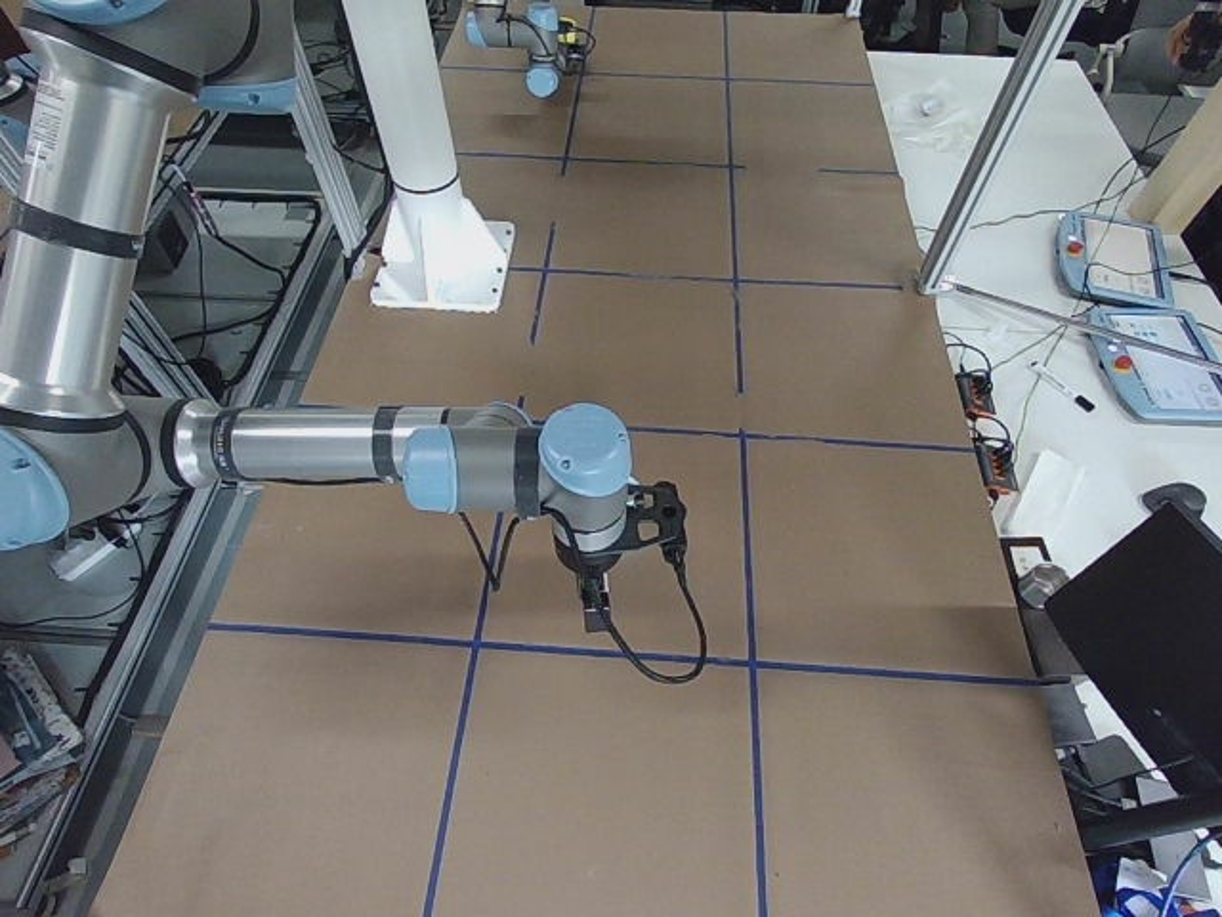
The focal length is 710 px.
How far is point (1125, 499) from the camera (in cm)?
127.9
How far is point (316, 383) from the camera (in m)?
1.304
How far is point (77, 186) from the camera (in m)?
0.542
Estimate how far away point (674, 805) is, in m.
0.905
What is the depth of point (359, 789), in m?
0.911
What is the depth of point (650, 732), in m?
0.955
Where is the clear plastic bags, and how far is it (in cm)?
(928, 121), 195.3 cm
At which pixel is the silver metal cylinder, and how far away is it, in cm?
(1035, 587), 108.0 cm
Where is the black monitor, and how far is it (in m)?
(1146, 614), 0.823 m
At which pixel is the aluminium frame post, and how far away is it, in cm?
(1047, 31), 101.6 cm
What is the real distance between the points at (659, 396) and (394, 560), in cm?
54.0
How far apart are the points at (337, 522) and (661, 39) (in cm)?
171.6
